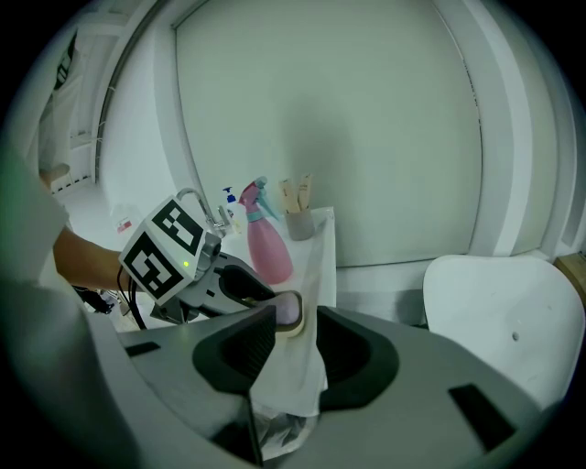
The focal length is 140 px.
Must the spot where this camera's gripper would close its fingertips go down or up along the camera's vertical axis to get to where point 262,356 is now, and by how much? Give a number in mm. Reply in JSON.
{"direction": "down", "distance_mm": 31}

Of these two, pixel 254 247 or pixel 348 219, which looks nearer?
pixel 254 247

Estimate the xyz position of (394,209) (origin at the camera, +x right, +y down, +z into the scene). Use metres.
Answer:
(0.459, -0.122, 0.549)

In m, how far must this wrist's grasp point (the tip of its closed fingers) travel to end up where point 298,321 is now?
0.091

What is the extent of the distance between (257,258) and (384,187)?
1.915 ft

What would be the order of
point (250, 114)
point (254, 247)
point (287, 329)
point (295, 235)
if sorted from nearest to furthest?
point (287, 329)
point (254, 247)
point (295, 235)
point (250, 114)

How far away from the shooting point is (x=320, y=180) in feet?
1.878

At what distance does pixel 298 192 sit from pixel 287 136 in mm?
291

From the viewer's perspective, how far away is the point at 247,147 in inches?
22.54

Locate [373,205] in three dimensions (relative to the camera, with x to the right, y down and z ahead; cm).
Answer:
(35.6, -13.7, 56.7)

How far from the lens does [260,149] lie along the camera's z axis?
0.565 m

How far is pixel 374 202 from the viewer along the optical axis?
559mm

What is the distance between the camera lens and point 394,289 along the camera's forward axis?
561 millimetres

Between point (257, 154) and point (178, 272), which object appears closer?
point (178, 272)

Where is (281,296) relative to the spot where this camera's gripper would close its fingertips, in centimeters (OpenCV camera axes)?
(-1.2, 3.9, 9.4)

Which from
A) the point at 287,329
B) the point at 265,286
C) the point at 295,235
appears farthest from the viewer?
the point at 295,235

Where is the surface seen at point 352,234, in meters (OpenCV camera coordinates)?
(0.291, -0.009, 0.653)

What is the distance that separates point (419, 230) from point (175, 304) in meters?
0.886

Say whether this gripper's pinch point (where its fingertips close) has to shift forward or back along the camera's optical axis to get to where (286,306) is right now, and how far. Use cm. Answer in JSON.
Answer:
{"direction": "forward", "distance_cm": 7.7}

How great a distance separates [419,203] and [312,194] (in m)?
0.510

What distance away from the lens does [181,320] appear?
11.6 centimetres

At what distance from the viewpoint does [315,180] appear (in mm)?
576

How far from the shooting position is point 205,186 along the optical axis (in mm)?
727

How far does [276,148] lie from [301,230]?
15.84 inches

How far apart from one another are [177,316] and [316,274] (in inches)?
8.99

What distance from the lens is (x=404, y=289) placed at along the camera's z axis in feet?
1.778

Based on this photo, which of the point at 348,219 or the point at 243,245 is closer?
the point at 243,245
